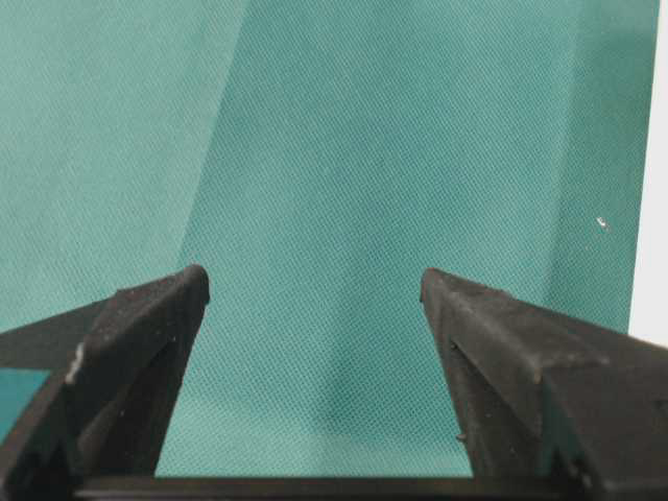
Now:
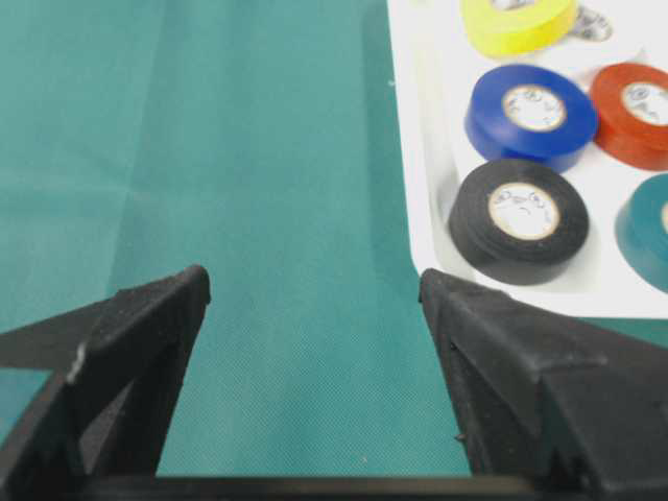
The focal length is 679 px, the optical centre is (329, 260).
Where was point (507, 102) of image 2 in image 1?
out of view
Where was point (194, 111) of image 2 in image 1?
[279, 227]
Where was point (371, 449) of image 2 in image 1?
out of view
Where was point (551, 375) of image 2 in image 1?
on the gripper
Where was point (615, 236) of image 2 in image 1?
out of view
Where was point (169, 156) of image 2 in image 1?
[226, 318]
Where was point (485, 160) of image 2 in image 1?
out of view
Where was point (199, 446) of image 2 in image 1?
out of view
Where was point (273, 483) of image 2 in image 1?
on the gripper
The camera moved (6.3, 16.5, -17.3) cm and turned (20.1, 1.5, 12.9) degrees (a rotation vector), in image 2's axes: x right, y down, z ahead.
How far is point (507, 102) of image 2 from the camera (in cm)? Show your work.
Match in image 1: out of view, so can't triangulate
Depth by eye ~ 39.6 cm
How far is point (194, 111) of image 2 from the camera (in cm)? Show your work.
Match in image 1: (279, 227)
Lens distortion: small
Without the rotation = (279, 227) rotated by (-20.1, -1.5, -12.9) degrees = (280, 485)
Shift in y = 485 - 111 = 374 px
Pixels from centre = 485 - 260 = 225 px
Depth = (focal length * move down - pixels from centre * move ahead) / shift = (679 * 16.5 - 225 * (-17.3)) / 374 = (11203.5 - (-3892.5)) / 374 = 15096 / 374 = 40.4 cm
